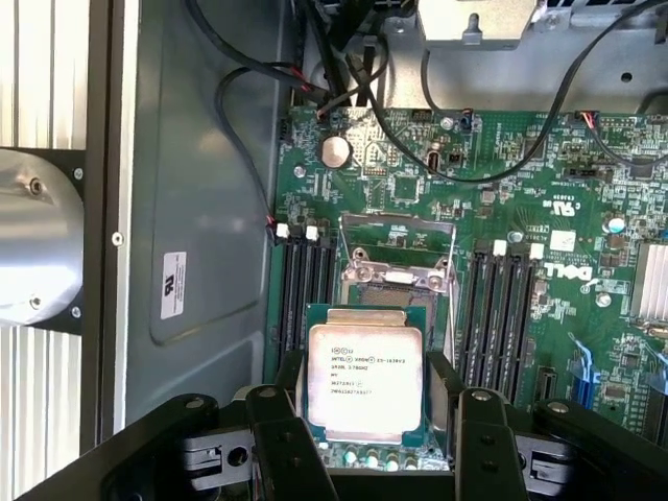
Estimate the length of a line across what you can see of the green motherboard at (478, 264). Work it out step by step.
Real span ~ 22.9 cm
Edges: (273, 252), (637, 275)
Apparent span = sqrt((637 - 273)**2 + (275 - 252)**2) = 365 px
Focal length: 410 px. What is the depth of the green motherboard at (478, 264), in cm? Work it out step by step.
Depth = focal length * real span / apparent span = 410 * 22.9 / 365 = 25.7 cm
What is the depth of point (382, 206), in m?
0.27
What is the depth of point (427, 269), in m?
0.26
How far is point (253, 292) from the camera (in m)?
0.28
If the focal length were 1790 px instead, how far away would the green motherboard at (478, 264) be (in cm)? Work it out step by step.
Depth = focal length * real span / apparent span = 1790 * 22.9 / 365 = 112.3 cm
